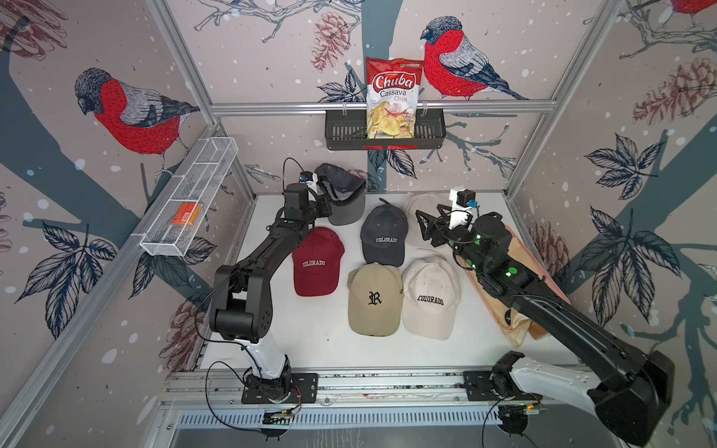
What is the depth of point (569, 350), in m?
0.468
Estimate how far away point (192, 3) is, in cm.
73.8
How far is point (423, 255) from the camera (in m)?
1.030
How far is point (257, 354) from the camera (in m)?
0.549
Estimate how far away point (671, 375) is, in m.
0.398
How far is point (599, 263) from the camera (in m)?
0.805
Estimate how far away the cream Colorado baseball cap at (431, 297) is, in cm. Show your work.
Opposite edges: (403, 297), (459, 297)
Physical span ≈ 17.9 cm
Span in pixels = 459 − 403 = 56 px
Focal length ≈ 270 px
Distance = focal length × physical span / span in pixels = 270 × 17.9 / 56 = 86.3 cm
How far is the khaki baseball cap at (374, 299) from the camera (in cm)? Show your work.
Opposite edges: (347, 299), (402, 299)
Physical span ≈ 17.8 cm
Span in pixels = 402 − 347 = 55 px
Distance = focal length × physical span / span in pixels = 270 × 17.8 / 55 = 87.4 cm
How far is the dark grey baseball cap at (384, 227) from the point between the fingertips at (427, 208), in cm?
27.5
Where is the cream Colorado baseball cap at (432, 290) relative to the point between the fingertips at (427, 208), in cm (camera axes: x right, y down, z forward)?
5.1, 25.8, 15.4
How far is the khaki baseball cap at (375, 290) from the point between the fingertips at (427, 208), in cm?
32.0
